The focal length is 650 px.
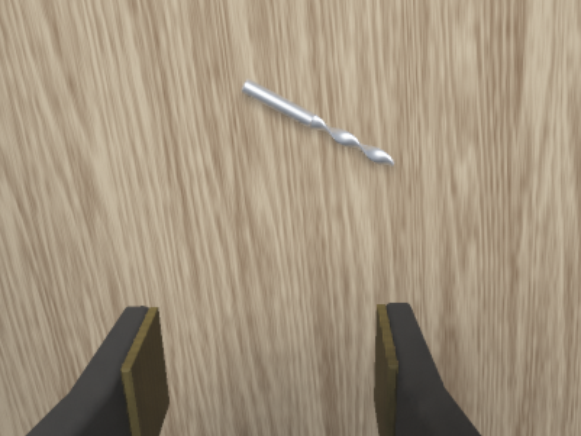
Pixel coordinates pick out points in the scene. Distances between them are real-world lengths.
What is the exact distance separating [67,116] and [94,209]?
3.7 centimetres

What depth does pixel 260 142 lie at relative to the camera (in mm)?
248

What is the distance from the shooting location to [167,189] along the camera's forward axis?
0.840ft

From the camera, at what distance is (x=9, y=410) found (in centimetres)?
29.5

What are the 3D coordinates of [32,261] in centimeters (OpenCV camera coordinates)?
(-10.5, 1.8, 27.0)

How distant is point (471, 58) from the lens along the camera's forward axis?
23.3 centimetres

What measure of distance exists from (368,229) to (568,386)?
0.12 m

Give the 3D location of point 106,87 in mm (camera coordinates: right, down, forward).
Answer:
(-68, -48, 244)

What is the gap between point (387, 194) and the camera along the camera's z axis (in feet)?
0.82

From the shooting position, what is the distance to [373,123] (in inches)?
9.56

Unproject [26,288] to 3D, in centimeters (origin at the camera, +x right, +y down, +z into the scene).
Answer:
(-10.9, 3.0, 27.4)

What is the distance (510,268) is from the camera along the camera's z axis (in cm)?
25.9

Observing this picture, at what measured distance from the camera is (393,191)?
0.823ft

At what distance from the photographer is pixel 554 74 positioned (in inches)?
9.17
